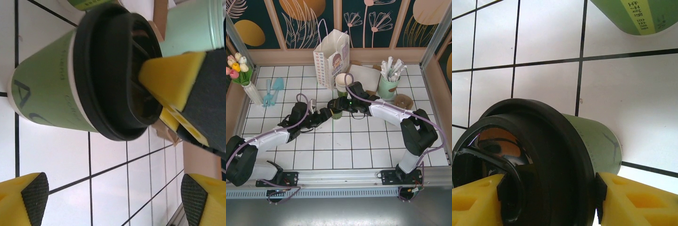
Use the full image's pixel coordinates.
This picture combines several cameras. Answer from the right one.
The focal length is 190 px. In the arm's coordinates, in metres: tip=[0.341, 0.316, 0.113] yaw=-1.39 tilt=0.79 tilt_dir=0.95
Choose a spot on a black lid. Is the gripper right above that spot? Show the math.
Black lid: pixel (538, 155)
Spot straight below the gripper: (551, 183)
Offset right in the picture ≈ 0.007 m (measured in the arm's xy plane; from this camera angle, the point appears left of the landing spot)
Offset up in the picture ≈ 0.017 m
Picture right, in the arm's axes = (cos(yaw), sin(yaw)) = (cos(-1.39), sin(-1.39)) = (0.180, -0.984)
Picture up, in the arm's axes = (-sin(yaw), cos(yaw)) = (0.984, 0.180)
Move = offset right × picture right + offset up × picture up = 0.007 × (0.180, -0.984) + 0.017 × (0.984, 0.180) = (0.018, -0.004) m
Goal = tip + move = (0.341, 0.316) + (0.018, -0.004) = (0.359, 0.312) m
Distance to move = √(0.018² + (-0.004)²) = 0.018 m
Lined up (within 0.02 m)? 0.018 < 0.02, so yes
